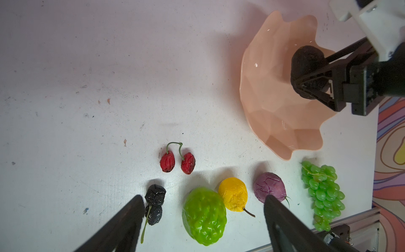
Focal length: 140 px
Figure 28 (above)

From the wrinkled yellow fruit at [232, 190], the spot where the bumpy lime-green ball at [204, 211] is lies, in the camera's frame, 5.0 centimeters to the left, 1.2 centimeters down and 3.7 centimeters back.
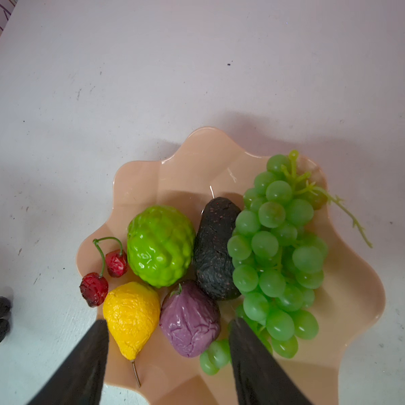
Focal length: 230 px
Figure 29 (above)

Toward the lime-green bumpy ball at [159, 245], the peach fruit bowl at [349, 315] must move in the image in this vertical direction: up.
